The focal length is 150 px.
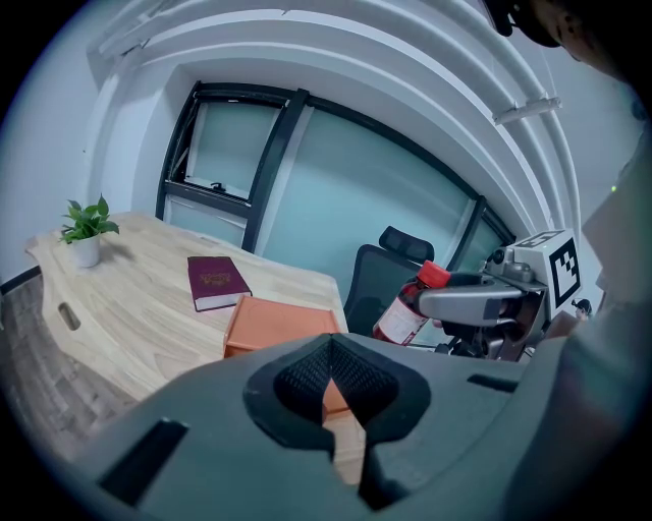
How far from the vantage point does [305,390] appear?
6.9 cm

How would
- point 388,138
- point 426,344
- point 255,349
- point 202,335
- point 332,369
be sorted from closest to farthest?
1. point 332,369
2. point 255,349
3. point 202,335
4. point 388,138
5. point 426,344

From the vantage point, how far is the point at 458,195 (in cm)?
106.1

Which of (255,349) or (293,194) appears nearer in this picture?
(255,349)

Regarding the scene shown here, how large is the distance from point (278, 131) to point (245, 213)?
58.2 cm

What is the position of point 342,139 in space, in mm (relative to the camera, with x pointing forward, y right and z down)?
(911, 107, -833)

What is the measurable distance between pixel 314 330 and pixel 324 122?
1238 millimetres

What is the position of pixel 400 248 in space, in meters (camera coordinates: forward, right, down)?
(0.890, 0.449, -0.065)

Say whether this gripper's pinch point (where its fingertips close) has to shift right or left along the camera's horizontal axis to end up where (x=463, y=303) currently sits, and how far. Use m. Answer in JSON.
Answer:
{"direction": "right", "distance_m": 0.103}

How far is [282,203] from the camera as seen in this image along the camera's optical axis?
1.03 m

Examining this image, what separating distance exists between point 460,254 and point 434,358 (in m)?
1.59

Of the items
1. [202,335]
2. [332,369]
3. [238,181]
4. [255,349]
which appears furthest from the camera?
[238,181]

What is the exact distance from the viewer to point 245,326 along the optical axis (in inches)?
10.63

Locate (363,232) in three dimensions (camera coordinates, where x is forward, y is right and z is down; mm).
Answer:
(1128, 268, -203)

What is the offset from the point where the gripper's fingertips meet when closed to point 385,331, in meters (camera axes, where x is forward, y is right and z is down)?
(0.043, 0.055, 0.025)

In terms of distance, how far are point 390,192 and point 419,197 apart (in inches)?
9.97

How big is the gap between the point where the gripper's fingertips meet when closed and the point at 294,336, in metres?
0.23

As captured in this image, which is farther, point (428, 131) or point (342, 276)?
point (342, 276)

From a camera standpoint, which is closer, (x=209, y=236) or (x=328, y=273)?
(x=209, y=236)

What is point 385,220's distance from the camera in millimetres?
1107

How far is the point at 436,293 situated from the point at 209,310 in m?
0.47

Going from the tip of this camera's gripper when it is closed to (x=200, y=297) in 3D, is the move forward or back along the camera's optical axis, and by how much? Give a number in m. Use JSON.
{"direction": "forward", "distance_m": 0.196}

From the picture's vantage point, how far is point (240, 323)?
10.70 inches

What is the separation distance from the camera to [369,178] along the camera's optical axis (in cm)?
100.5

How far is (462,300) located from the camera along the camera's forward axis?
10.1 centimetres

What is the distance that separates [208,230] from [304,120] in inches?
43.13

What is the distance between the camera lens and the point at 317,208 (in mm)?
1057
